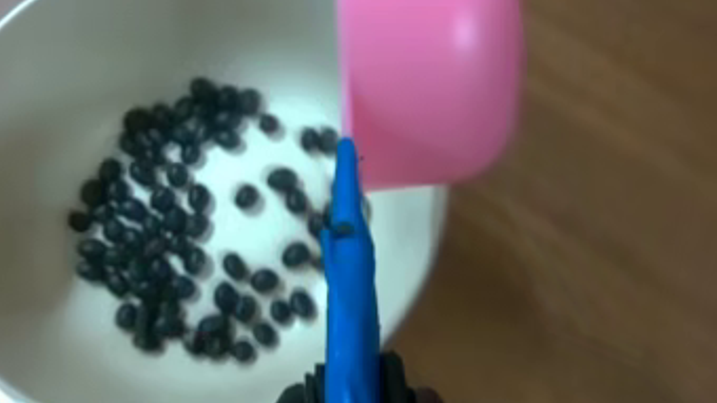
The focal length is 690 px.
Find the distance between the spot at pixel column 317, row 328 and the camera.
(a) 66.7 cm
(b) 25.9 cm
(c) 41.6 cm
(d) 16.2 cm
b
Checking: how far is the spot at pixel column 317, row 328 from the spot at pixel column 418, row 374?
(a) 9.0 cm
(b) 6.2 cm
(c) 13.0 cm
b
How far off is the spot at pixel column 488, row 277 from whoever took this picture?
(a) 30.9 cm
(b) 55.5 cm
a
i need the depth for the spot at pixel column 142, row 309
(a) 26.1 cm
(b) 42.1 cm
a
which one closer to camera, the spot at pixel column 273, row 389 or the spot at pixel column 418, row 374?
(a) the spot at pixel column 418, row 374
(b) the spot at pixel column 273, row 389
b
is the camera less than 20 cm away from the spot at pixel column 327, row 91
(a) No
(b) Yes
a
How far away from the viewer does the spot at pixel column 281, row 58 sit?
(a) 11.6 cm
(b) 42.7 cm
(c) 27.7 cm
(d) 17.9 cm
c
